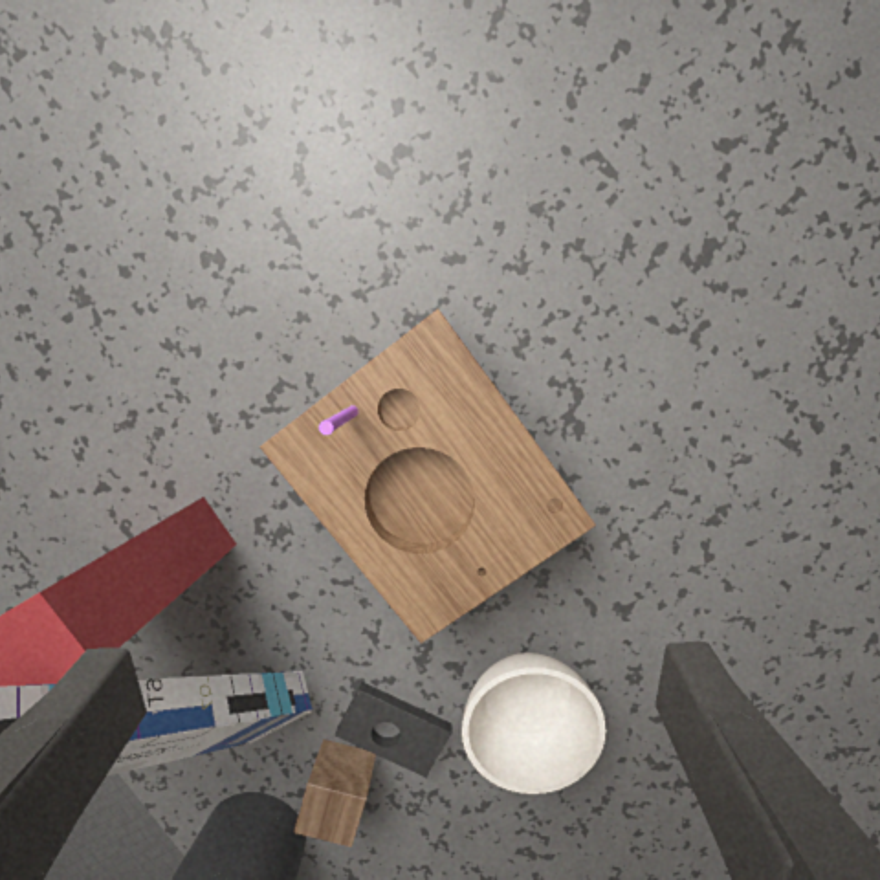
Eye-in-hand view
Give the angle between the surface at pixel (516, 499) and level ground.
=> 0°
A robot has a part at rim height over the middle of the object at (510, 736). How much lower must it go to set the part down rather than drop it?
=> 3 cm
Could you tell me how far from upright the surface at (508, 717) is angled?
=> 89°
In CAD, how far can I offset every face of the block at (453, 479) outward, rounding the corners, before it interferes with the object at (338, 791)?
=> 12 cm
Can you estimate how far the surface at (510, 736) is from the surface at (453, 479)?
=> 18 cm
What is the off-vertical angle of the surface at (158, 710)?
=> 0°
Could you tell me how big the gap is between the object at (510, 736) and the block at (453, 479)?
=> 5 cm
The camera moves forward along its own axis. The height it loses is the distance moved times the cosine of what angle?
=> 11°
